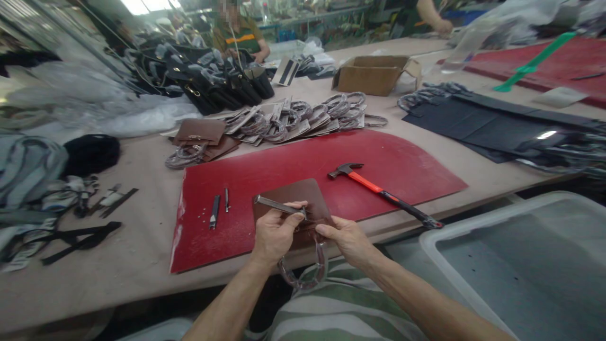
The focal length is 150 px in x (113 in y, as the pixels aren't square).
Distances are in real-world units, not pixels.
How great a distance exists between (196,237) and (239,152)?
1.211ft

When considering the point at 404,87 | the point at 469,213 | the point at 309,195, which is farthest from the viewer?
the point at 404,87

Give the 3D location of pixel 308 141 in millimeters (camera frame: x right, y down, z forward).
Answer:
(46, -146, 554)

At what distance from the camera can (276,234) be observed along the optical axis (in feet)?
0.795

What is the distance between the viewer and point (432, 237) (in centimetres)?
36.1

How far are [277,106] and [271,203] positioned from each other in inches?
21.72

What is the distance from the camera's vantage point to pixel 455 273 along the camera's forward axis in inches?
12.52

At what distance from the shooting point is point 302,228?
0.993ft

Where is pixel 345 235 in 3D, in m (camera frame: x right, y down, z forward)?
(0.085, 0.148, 0.258)

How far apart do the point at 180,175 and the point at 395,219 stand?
670 mm

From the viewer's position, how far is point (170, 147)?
0.620m

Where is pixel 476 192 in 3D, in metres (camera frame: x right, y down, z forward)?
(0.450, 0.073, 0.375)

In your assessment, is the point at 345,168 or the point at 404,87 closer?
the point at 345,168

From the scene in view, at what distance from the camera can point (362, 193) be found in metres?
0.389

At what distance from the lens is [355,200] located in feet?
1.239

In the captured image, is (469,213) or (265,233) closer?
(265,233)

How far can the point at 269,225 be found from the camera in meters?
0.255

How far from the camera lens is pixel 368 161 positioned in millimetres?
449

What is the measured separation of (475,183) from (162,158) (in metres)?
1.003

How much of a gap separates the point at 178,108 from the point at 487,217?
1271mm

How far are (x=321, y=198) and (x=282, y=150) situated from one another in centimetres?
28.7

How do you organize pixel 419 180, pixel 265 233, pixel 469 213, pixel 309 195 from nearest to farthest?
pixel 265 233, pixel 309 195, pixel 419 180, pixel 469 213

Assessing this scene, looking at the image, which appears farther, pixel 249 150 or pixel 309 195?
pixel 249 150
